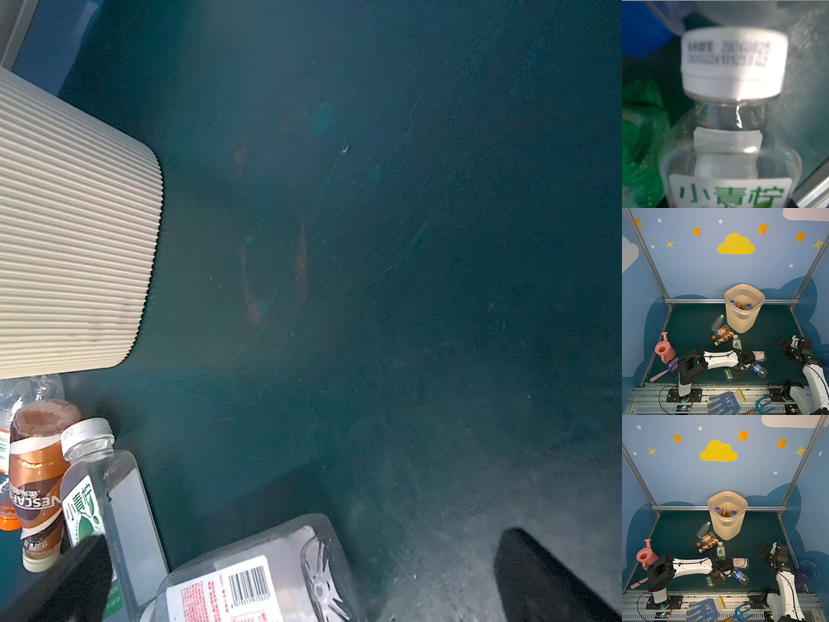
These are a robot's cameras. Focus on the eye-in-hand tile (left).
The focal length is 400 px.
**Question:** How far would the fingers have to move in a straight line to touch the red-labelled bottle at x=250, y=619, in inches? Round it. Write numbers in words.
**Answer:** Five inches.

